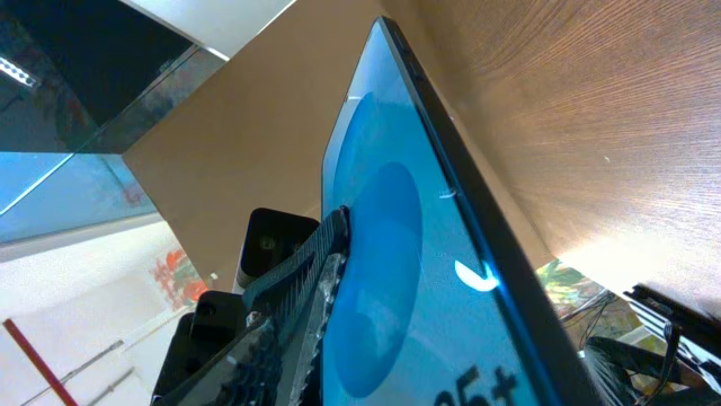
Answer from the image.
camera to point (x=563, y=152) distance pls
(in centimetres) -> It's 41.9 cm away.
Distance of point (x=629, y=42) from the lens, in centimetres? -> Somewhere near 23.0 cm.
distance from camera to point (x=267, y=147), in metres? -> I'd estimate 0.867 m.
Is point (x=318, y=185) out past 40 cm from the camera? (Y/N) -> Y.
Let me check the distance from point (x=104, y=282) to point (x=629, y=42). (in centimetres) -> They're about 257.7 cm apart.
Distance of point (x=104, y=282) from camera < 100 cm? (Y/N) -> N.
